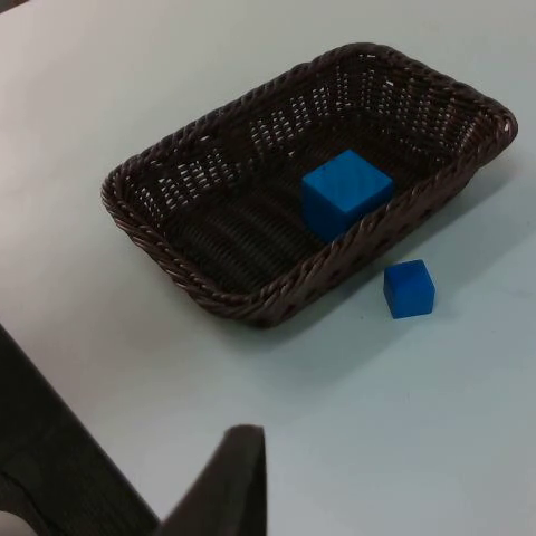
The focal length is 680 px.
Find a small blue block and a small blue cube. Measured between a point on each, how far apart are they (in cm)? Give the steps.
Small blue block: pixel (410, 290), depth ≈ 48.2 cm
Small blue cube: pixel (345, 189), depth ≈ 50.0 cm
Gap across the image ≈ 8.7 cm
Depth gap = 50.0 - 48.2 = 1.8 cm
Straight-line distance = √(gap across the image² + depth gap²) = √(8.7² + 1.8²) = 8.9 cm
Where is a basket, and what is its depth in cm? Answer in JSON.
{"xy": [207, 200], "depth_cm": 57.8}
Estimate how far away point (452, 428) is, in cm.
43.7
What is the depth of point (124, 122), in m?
0.69
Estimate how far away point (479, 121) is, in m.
0.55
